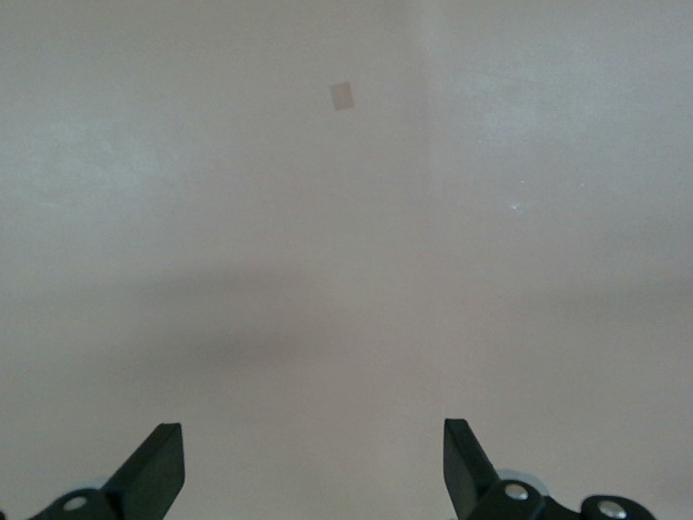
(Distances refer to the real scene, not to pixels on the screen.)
| point (484, 224) to point (252, 137) dist | 302 millimetres |
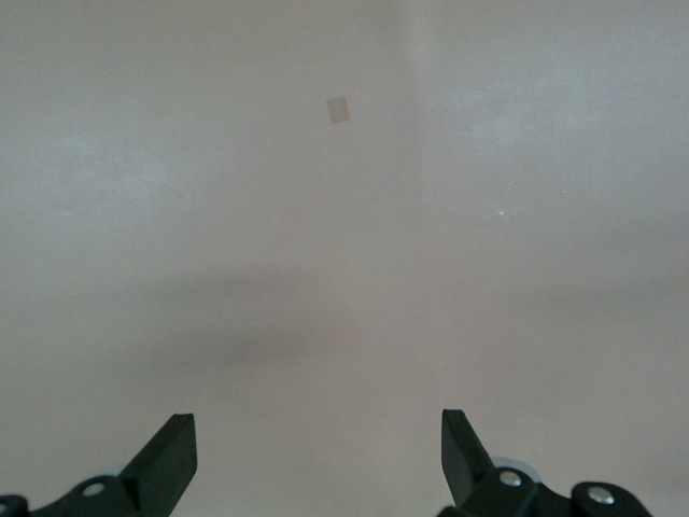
| point (579, 358) to point (647, 176) dist | 251 millimetres |
